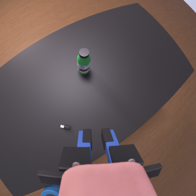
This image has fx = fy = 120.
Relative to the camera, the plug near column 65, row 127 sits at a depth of 395 mm.
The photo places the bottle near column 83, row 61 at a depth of 349 mm.
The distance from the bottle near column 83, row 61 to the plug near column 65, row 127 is 228 mm.
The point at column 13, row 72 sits 410 mm from the camera.
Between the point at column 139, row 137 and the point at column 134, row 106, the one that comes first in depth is the point at column 134, row 106.
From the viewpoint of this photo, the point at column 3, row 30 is 1367 mm away.
